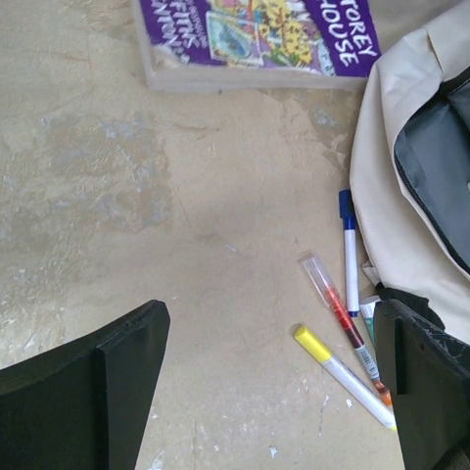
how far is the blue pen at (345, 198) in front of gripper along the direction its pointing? 7.0 inches
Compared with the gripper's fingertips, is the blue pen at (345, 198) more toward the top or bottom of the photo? top
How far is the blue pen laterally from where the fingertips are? right 1.8 inches
